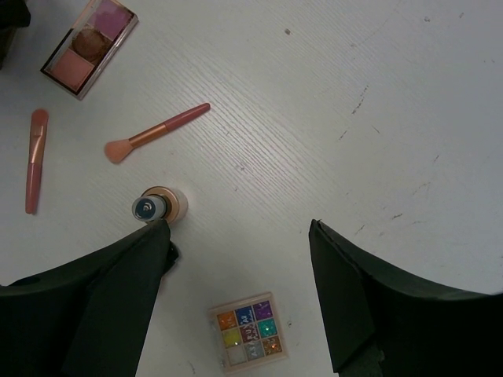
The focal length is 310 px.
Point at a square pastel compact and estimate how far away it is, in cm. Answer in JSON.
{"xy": [105, 23], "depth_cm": 31.7}
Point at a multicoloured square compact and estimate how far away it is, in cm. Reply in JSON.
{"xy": [247, 327], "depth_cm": 32.1}
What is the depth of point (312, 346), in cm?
32.9
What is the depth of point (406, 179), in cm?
33.8
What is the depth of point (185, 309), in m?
0.321
